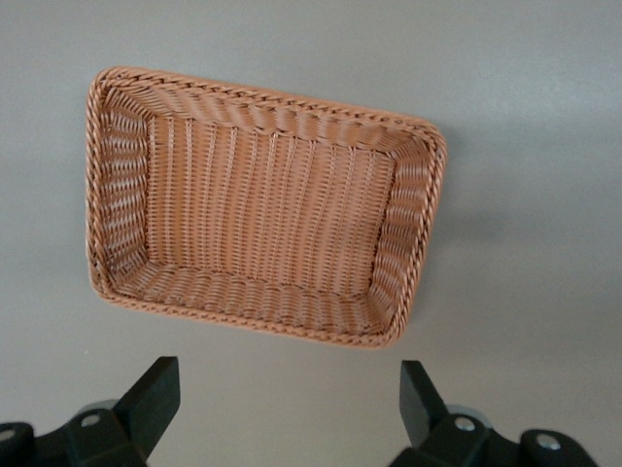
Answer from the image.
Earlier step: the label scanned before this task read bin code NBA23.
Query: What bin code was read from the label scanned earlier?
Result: NBA23
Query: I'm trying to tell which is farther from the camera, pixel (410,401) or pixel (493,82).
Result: pixel (493,82)
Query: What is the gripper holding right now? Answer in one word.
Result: Nothing
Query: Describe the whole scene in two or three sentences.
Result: An empty, rectangular woven basket in a light brown color sits on a plain grey surface, tilted slightly in the view. Two black gripper fingers reach in from the bottom corners of the photo. Nothing else is on the surface.
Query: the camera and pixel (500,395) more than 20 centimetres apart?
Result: yep
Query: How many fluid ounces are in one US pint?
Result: One US pint is 16 US fluid ounces.
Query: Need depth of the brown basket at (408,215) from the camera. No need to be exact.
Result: 40 centimetres
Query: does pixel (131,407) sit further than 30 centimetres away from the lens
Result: nope
